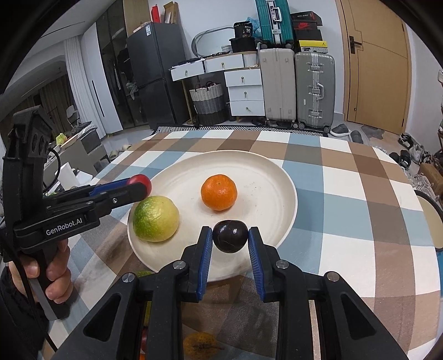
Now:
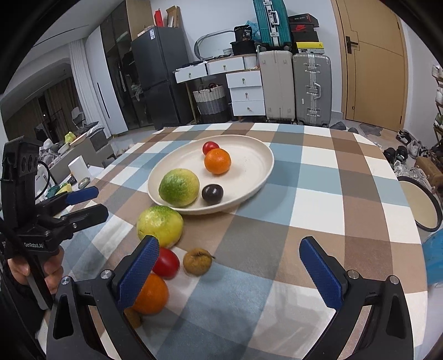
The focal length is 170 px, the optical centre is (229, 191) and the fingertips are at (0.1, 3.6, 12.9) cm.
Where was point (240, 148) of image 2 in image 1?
[246, 168]
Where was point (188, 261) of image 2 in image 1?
[190, 352]
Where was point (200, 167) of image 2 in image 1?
[196, 196]
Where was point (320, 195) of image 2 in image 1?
[350, 242]
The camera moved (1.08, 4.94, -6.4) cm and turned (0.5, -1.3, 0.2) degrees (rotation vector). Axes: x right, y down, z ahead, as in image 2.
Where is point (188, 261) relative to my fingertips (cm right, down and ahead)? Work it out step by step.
Match in image 1: (190, 352)
Lens distortion: too large to triangulate
Depth ≈ 13.8 cm
Right of the camera ≈ -3.6 cm
Down from the camera ≈ 6.1 cm
From the fingertips = (right, down, depth) - fingertips = (-3.6, 6.1, 13.8) - (0.1, 3.6, 12.9) = (-3.7, 2.5, 0.9) cm
Between the fingers? no
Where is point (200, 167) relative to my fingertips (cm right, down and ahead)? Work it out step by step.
Match in image 1: (196, 196)
Lens distortion: small
With the camera's turn undone = (196, 196) rotated by (-0.5, 1.3, -0.2) degrees = (200, 198)
Shift in y = 198 - 167 = 31 px
Pixels from centre = 198 - 191 = 7 px
Depth = (focal length * move down - pixels from centre * move ahead) / shift = (170 * 4.94 - 7 * (-6.4)) / 31 = (839.8 - (-44.8)) / 31 = 884.6 / 31 = 28.5 cm
Right of the camera = (x - centre x) * depth / focal length = (200 - 229) * 28.5 / 170 = -4.9 cm
Down from the camera = (y - centre y) * depth / focal length = (167 - 191) * 28.5 / 170 = -4.0 cm
From the fingertips = (right, down, depth) - fingertips = (-4.9, -4.0, 28.5) - (0.1, 3.6, 12.9) = (-5.0, -7.6, 15.6) cm
Between the fingers? no
